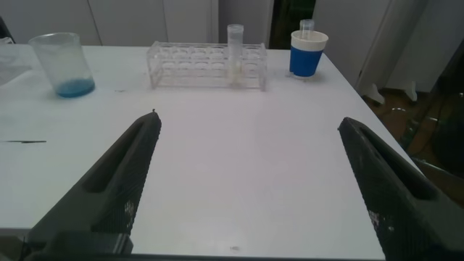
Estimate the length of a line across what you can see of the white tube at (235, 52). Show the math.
Real size ~ 11.5 cm
Edge pixels: (235, 24), (235, 83)
Size in the image = 83 - 24 = 59 px
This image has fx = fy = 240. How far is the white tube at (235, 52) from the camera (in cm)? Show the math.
Distance = focal length * real size / size in the image = 240 * 11.5 / 59 = 46.8 cm
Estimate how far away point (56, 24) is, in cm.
128.2
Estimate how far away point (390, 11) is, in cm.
132.3
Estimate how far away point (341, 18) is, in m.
1.42
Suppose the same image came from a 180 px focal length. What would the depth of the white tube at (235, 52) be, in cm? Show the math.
Distance = focal length * real size / size in the image = 180 * 11.5 / 59 = 35.1 cm
